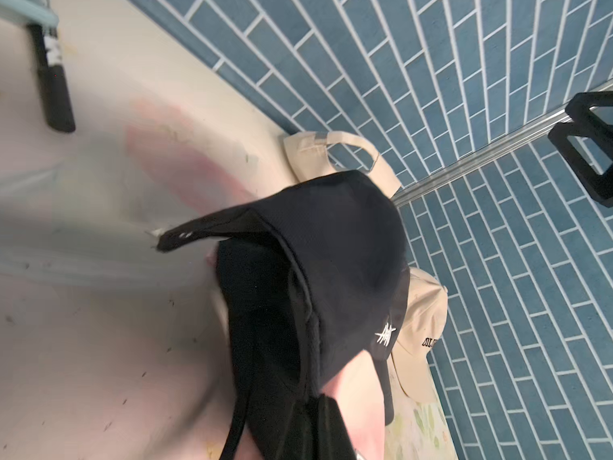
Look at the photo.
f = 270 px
At what distance from the camera does the spot at (x=206, y=442) appear, in centimetres? Roughly is fine. Say it as you would aloud. Nineteen centimetres.
Find which of the spot at (x=386, y=448) and the spot at (x=55, y=13) lies farther from the camera. The spot at (x=386, y=448).
How far back is the spot at (x=454, y=232) relative to the spot at (x=408, y=78), as seen by the camera, in centimetres? Roughly is fine. Say it as you would aloud. Twenty-six centimetres.
Say the depth of the spot at (x=129, y=121). (in centimetres) Roughly is fine. Say it as you would aloud. Twenty-five centimetres.
If I'm looking through this camera, how far away is the spot at (x=198, y=302), in centimetres? Roughly is fine. Say it as you would aloud. Twenty-three centimetres.
If you stretched a string from the spot at (x=206, y=442) straight to the spot at (x=198, y=302), how long would it be, in centimetres? Roughly is fine. Say it as you would aloud. Ten centimetres.
Give me the direct distance from the spot at (x=454, y=232) to the spot at (x=129, y=121). (in centimetres) Roughly is fine. Say it as you would aloud. Eighty centimetres.
